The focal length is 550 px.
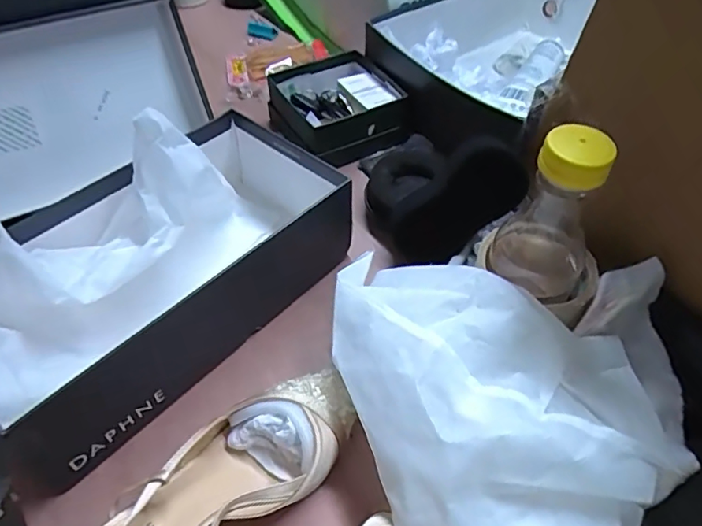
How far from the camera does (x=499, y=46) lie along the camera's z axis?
0.78 meters

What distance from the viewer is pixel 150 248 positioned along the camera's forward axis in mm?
401

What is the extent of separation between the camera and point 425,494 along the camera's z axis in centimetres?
30.2

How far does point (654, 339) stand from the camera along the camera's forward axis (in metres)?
0.39

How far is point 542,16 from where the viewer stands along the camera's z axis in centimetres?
78.3

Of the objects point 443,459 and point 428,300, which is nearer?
point 443,459

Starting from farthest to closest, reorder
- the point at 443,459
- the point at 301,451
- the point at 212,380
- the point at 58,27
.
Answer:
the point at 58,27, the point at 212,380, the point at 301,451, the point at 443,459

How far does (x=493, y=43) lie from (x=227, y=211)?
0.47m

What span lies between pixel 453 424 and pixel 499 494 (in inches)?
1.87

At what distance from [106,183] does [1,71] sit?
0.18 metres

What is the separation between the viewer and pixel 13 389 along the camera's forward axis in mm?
332

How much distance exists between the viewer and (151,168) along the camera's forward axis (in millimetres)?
416

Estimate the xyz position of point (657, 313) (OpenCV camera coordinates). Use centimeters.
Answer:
(21.9, 3.6, 39.2)

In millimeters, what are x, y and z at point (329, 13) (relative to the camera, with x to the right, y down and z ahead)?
(-31, -368, 808)

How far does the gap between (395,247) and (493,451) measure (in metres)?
0.24

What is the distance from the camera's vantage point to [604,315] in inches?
14.83

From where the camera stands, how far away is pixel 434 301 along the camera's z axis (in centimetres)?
37.1

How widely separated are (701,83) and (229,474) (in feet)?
1.41

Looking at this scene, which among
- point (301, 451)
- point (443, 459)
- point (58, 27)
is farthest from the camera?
point (58, 27)

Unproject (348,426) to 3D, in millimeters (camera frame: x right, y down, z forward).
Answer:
(-2, 113, 380)

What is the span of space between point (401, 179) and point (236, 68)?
12.80 inches

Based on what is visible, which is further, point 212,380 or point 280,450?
point 212,380
